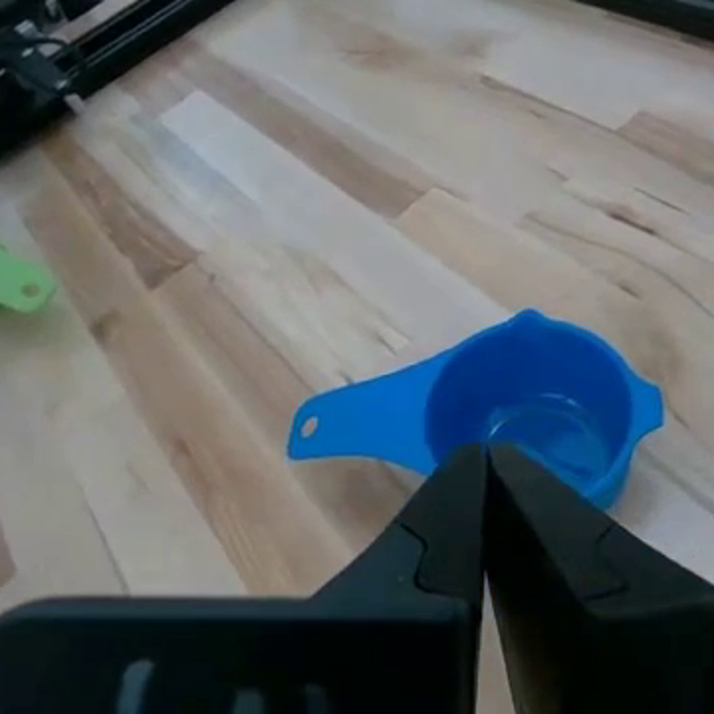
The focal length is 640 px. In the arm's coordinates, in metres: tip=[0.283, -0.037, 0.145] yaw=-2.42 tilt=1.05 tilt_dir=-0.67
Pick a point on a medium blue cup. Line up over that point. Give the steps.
Medium blue cup: pixel (532, 387)
Where the gripper would land: (581, 668)
Offset right in the image ≈ -0.003 m
Offset up in the image ≈ 0.105 m
Image right, in the arm's axes = (cos(yaw), sin(yaw)) = (cos(-2.42), sin(-2.42)) = (-0.751, -0.661)
Image up, in the arm's axes = (-sin(yaw), cos(yaw)) = (0.661, -0.751)
Move = offset right × image right + offset up × image up = -0.003 × (-0.751, -0.661) + 0.105 × (0.661, -0.751) = (0.072, -0.077) m
Goal = tip + move = (0.283, -0.037) + (0.072, -0.077) = (0.355, -0.114) m
Length of the move = √(0.072² + (-0.077)²) = 0.105 m
Lined up already (within 0.02 m)? 0.105 ≥ 0.02, so no
